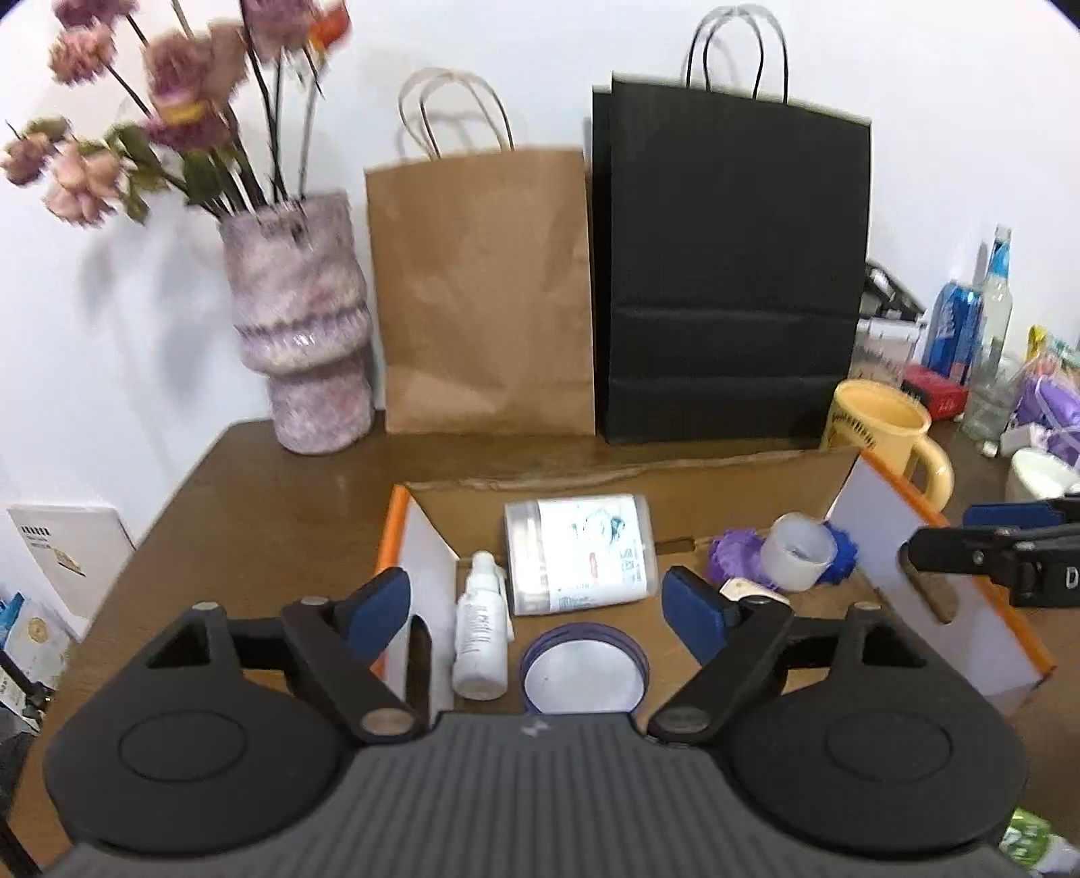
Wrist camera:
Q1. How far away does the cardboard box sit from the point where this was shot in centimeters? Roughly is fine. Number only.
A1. 23

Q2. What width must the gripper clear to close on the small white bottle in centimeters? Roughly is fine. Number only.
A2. 3

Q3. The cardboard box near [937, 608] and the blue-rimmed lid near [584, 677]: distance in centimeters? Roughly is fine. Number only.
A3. 23

